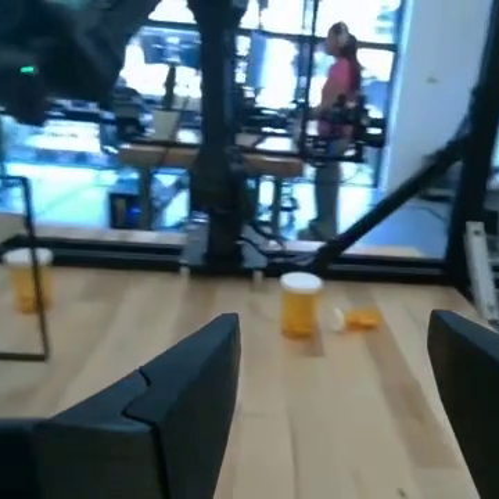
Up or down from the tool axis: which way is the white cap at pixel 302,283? down
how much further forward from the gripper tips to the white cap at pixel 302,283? 36.8 cm
